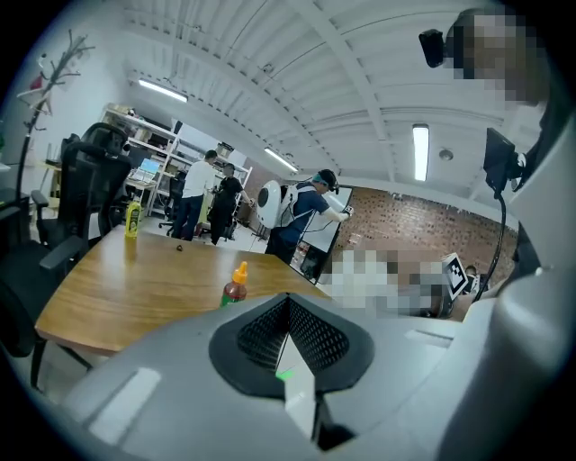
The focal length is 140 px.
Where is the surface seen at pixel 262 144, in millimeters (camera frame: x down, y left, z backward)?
(-2486, 753, -3657)

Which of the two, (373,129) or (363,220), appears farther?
(363,220)

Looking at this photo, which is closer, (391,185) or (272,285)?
(272,285)

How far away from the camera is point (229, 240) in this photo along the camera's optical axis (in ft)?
10.502

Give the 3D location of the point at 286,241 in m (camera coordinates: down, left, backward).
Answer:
(0.134, 0.009, -1.272)

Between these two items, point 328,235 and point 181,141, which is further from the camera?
point 181,141

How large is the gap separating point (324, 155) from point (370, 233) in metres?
2.206

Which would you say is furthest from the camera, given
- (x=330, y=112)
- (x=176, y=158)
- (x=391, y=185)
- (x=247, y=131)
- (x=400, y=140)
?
(x=247, y=131)

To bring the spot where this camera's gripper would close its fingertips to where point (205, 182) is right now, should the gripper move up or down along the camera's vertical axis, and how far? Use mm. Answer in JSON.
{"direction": "up", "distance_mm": 752}

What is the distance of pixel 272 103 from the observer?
74.58 inches

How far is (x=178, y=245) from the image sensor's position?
1.795ft

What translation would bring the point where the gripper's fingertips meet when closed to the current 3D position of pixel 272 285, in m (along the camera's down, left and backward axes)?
(0.212, 0.078, -0.476)

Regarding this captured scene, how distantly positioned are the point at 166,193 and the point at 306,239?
3076 mm

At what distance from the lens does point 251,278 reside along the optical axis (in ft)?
1.889

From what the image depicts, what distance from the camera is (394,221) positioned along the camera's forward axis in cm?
248.7

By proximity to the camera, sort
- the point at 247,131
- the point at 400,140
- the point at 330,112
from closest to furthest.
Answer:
1. the point at 400,140
2. the point at 330,112
3. the point at 247,131

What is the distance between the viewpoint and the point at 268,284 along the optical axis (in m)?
0.583

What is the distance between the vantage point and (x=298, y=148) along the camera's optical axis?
3.403m

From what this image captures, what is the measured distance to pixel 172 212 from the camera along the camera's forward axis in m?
1.937

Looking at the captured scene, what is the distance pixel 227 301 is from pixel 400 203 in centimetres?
349.5

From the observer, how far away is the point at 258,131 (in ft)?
10.254

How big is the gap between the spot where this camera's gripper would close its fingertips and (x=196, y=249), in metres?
0.671

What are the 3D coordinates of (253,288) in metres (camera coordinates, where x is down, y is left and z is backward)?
(0.243, 0.136, -0.506)

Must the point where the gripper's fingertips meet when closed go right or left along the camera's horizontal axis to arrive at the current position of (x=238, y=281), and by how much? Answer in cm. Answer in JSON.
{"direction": "left", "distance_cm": 11.8}

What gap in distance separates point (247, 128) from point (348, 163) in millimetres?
2883

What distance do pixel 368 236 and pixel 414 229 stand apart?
0.991m

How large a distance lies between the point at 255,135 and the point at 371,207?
3.643m
